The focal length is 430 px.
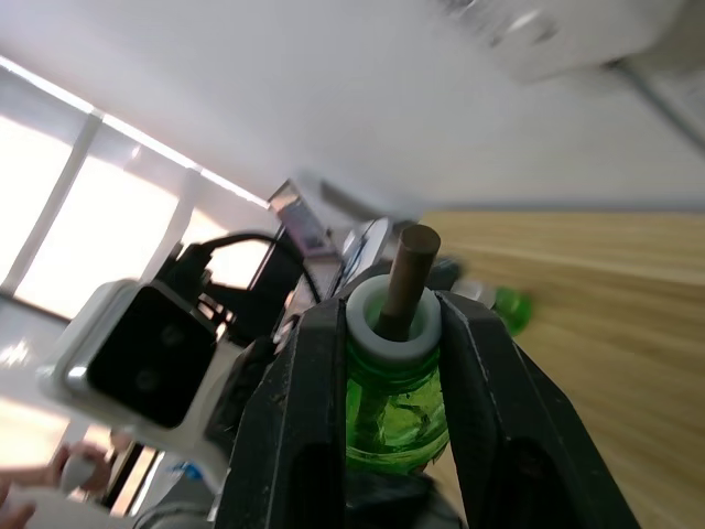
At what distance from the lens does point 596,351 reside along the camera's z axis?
1.081 ft

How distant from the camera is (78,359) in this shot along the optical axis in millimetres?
143

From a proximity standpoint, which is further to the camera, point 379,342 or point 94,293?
point 94,293

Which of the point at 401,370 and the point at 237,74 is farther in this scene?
the point at 237,74

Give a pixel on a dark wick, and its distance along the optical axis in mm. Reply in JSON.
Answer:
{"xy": [410, 265], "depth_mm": 77}

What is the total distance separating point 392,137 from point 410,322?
448 mm

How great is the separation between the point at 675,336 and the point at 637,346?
26 mm

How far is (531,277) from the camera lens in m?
0.418

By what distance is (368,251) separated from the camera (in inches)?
32.17

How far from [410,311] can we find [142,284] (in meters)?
0.123

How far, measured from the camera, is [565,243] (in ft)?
1.297

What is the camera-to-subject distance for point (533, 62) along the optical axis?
8.18 inches

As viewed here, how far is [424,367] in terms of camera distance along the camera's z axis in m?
0.088

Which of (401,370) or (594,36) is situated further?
(594,36)

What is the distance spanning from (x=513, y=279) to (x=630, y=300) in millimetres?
127

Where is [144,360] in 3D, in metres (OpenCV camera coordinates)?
(-0.077, 0.036, 0.158)

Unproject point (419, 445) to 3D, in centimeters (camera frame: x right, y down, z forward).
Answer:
(1.6, 4.4, 10.4)

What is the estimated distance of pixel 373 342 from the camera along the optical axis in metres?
0.085
